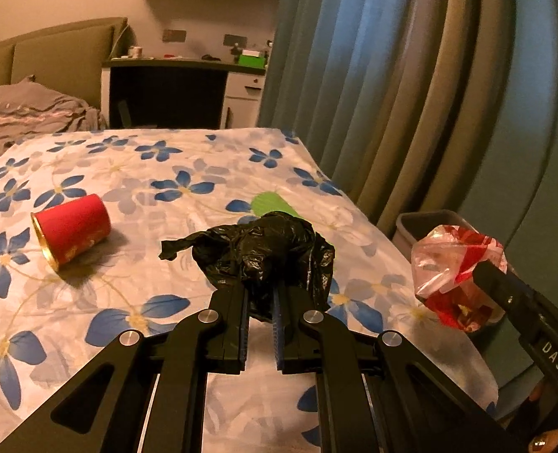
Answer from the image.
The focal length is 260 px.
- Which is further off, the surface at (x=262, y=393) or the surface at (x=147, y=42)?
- the surface at (x=147, y=42)
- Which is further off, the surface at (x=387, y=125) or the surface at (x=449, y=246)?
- the surface at (x=387, y=125)
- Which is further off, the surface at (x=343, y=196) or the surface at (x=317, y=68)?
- the surface at (x=317, y=68)
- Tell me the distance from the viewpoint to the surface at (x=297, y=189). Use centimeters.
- 46.5 centimetres
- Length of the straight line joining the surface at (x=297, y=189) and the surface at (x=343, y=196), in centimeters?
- 9.4 centimetres
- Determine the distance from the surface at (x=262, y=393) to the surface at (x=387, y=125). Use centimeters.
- 58.5 centimetres
